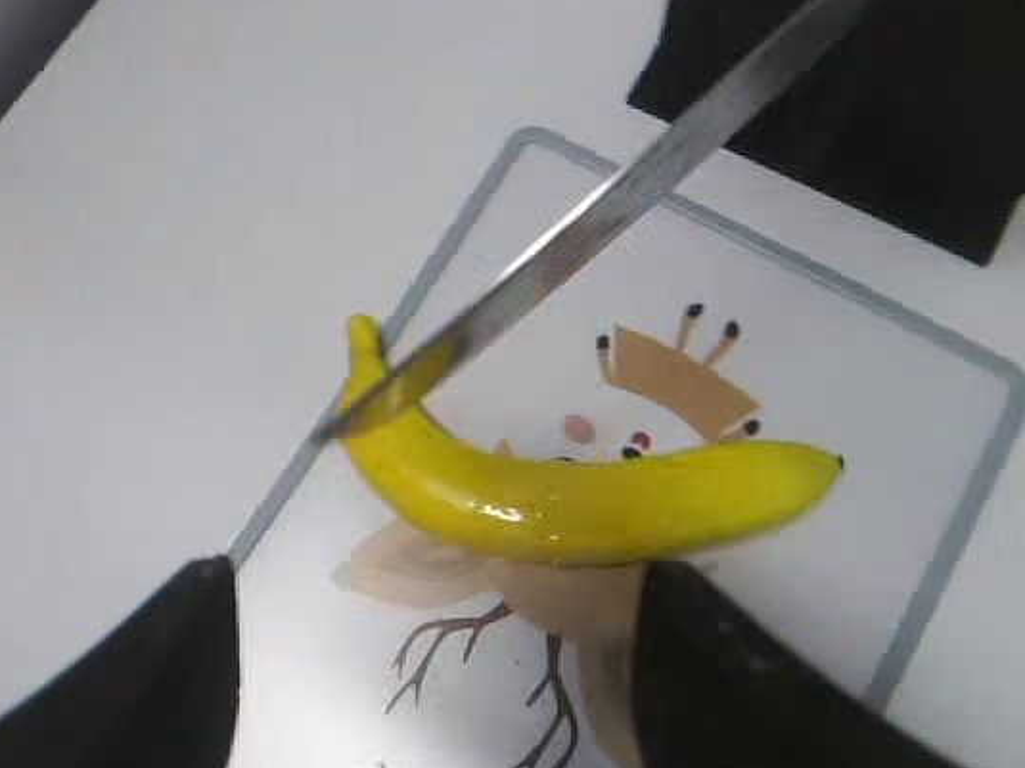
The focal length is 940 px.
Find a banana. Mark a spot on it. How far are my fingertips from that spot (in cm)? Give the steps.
Where the fingertips would meet: pixel (434, 633), depth ≈ 12.0 cm
Banana: pixel (568, 514), depth ≈ 31.4 cm
Forward = object depth - fingertip depth = 31.4 - 12.0 = 19.4 cm
Right of the fingertips ≈ 4.8 cm
Down from the fingertips ≈ 1.3 cm
Distance = sqrt(forward^2 + right^2 + down^2) = sqrt(19.4^2 + 4.8^2 + 1.3^2) = 20.0 cm
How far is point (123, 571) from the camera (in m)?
0.361
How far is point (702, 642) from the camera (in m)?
0.094
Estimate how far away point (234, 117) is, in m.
0.415
